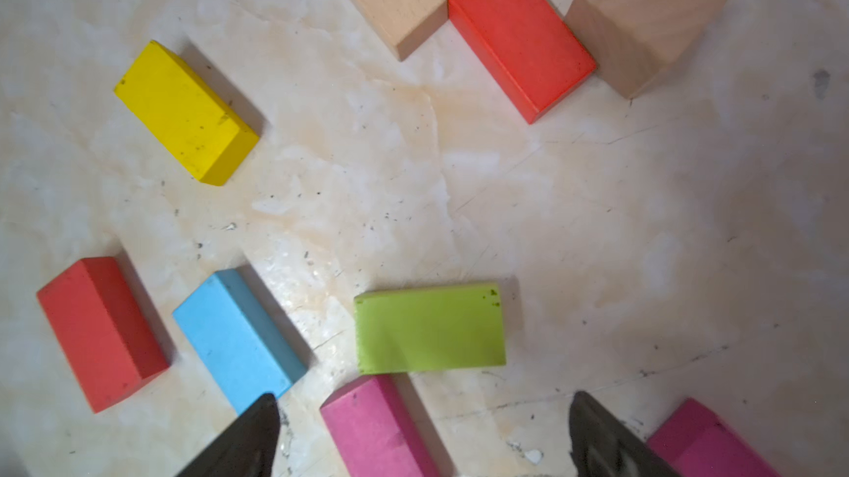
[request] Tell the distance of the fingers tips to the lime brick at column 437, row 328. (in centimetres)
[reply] Around 4.1cm, I'd say.
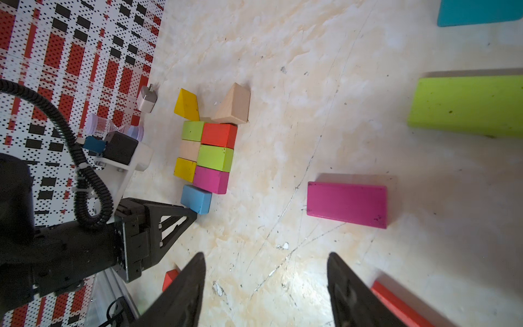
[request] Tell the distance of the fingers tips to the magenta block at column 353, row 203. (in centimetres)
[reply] Around 8.6cm, I'd say.
